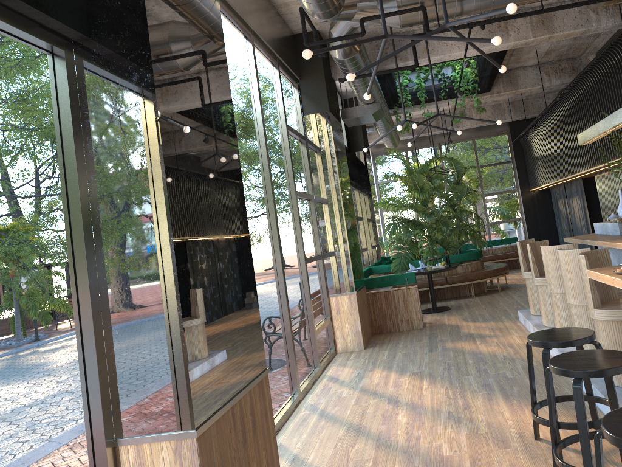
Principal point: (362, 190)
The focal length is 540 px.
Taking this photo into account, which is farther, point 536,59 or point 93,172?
point 536,59

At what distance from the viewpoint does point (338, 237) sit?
289 inches

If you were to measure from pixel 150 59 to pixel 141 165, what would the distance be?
49cm

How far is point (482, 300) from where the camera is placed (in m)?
9.93

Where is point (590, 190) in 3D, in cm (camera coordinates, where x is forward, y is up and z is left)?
(1168, 1, -494)

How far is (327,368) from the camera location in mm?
6484

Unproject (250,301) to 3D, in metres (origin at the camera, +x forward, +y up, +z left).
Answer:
(3.27, -0.68, 0.68)

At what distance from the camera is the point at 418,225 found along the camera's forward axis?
1179 centimetres

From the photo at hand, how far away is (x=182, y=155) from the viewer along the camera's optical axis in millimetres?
2654

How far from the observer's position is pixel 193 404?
7.78 feet

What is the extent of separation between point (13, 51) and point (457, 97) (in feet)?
20.7

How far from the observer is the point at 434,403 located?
462cm

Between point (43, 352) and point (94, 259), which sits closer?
point (43, 352)

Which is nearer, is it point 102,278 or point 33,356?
point 33,356

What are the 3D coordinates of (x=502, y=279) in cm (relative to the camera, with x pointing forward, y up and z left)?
(1272, -210, -331)

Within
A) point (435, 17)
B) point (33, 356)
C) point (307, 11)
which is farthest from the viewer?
point (435, 17)

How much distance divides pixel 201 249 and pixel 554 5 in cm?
700

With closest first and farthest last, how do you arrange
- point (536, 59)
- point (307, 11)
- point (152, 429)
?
point (152, 429) < point (307, 11) < point (536, 59)

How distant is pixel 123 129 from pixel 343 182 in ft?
17.4

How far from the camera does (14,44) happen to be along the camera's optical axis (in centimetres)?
225

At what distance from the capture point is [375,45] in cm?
819

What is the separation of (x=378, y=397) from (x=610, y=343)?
214 centimetres

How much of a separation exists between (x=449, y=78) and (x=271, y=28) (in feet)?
17.8
